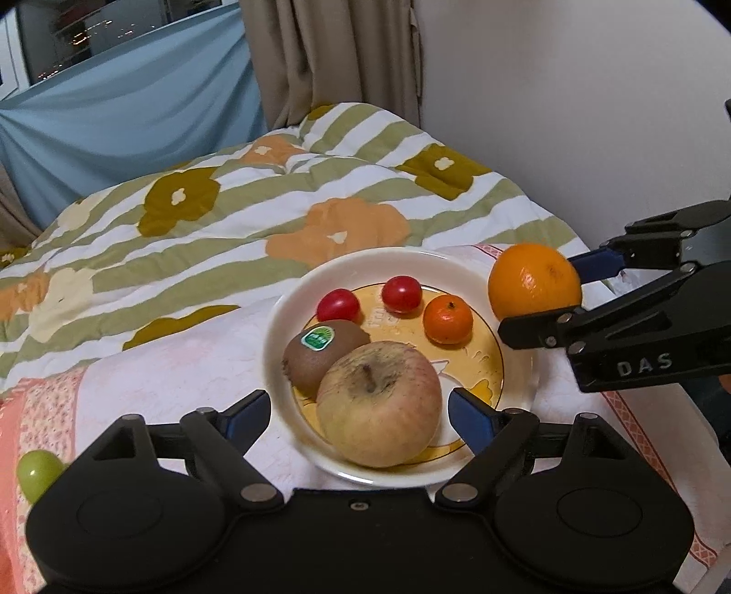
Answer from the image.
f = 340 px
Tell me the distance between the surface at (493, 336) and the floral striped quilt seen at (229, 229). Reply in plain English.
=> The real-world distance between the surface at (493, 336) and the floral striped quilt seen at (229, 229) is approximately 61.9 centimeters.
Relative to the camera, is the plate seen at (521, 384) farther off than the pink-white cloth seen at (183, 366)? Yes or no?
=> no
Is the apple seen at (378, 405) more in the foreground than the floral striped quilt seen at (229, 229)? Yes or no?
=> yes
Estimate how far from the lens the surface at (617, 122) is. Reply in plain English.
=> In this image, the depth of the surface at (617, 122) is roughly 52.1 centimeters.
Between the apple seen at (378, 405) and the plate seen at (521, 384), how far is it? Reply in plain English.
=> Measured in 3D, the distance from the plate seen at (521, 384) to the apple seen at (378, 405) is 10.9 centimeters.
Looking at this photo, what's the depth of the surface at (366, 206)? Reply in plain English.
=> The image puts the surface at (366, 206) at a depth of 69.0 centimeters.
